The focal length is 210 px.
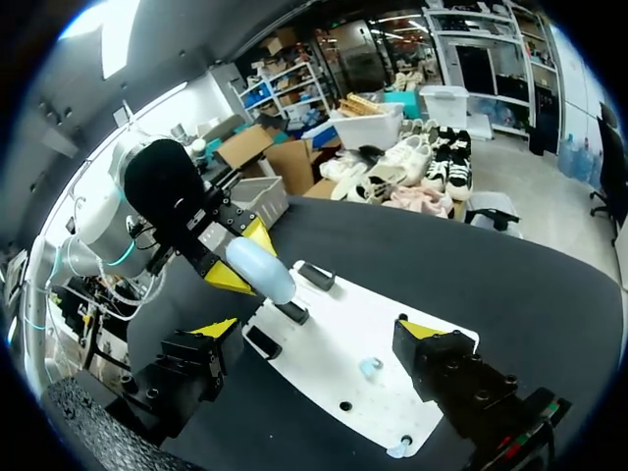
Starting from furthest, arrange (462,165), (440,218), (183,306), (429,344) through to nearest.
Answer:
(462,165) > (183,306) > (440,218) > (429,344)

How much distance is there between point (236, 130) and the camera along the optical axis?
2972 mm

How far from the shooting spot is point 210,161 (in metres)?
1.649

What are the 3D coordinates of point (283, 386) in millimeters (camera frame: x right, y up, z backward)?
(-46, -182, -223)

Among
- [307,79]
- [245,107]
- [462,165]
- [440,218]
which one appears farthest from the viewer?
[245,107]

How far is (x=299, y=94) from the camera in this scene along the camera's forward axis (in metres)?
3.140

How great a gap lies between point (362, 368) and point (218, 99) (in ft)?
18.585

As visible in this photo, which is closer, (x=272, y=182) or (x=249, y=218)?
(x=249, y=218)

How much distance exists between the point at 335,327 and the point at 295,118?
3914 millimetres

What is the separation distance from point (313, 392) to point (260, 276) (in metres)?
0.175

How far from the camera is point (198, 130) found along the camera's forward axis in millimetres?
3590

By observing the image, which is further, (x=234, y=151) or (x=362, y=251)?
(x=234, y=151)

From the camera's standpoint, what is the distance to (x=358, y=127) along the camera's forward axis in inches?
39.17

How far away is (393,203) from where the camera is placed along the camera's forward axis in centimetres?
63.3

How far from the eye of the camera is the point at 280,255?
0.396m

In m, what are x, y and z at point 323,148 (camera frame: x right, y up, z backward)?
(0.050, 0.975, -1.902)

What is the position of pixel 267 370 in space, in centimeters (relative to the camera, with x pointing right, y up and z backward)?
(-7.1, -17.2, -24.4)

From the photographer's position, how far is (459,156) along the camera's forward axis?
2.104 ft

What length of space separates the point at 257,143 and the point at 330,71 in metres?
2.365

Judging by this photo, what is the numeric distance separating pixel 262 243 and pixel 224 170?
1.237 meters

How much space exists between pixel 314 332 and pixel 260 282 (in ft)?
0.534

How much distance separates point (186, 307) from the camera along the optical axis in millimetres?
401

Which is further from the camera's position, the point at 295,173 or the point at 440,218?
the point at 295,173
